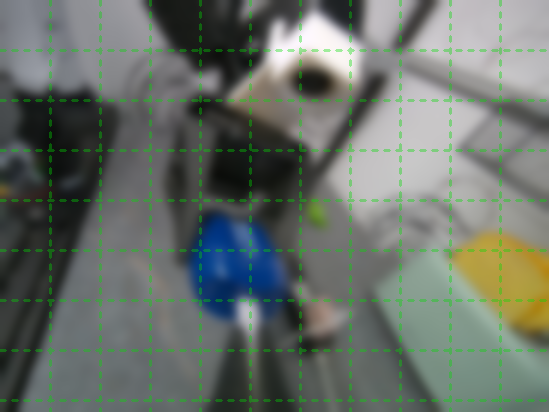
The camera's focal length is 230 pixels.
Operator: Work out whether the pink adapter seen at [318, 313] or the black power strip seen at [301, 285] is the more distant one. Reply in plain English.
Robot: I think the black power strip.
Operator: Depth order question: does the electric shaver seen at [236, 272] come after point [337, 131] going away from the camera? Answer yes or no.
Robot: no
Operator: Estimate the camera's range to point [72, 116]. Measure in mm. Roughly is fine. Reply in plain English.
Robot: It's 279 mm away.
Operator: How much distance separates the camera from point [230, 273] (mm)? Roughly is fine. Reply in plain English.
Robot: Depth: 106 mm.
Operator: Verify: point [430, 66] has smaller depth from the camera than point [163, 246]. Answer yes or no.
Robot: no
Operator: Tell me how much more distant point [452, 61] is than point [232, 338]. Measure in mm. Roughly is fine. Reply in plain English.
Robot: Around 547 mm, I think.
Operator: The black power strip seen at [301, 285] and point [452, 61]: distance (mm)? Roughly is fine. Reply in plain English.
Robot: Close to 652 mm.
